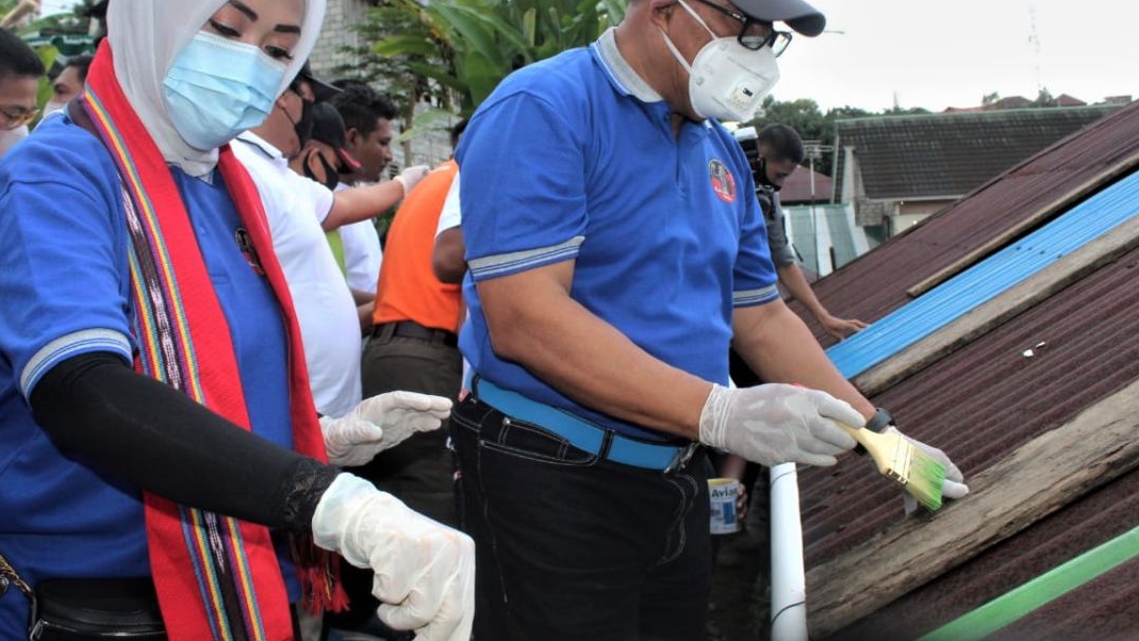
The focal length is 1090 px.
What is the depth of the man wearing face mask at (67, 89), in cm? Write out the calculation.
Endpoints: (91, 54), (42, 118)
Real span ≈ 31.8 cm
Span in the image = √((91 - 42)² + (118 - 54)²) = 81 px
Depth = focal length × real span / span in the image = 1090 × 31.8 / 81 = 427.9 cm
